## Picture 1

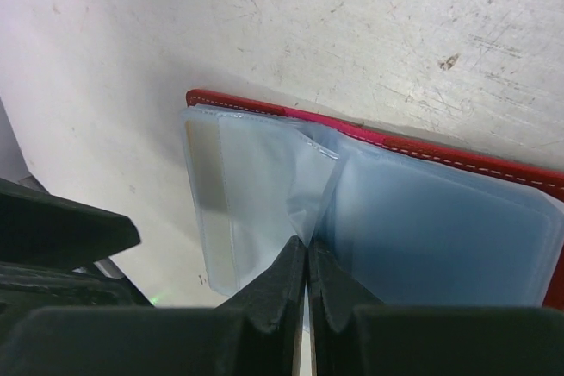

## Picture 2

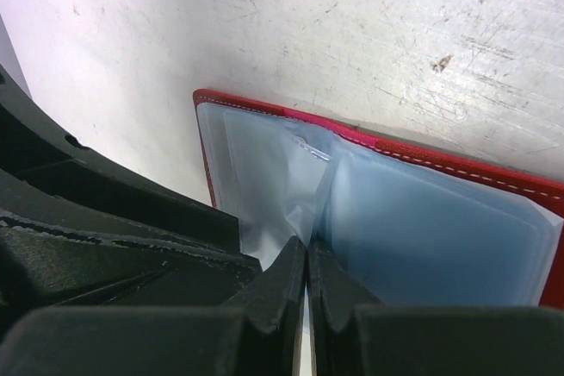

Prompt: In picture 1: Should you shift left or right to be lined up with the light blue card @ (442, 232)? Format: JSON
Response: {"result": "right"}

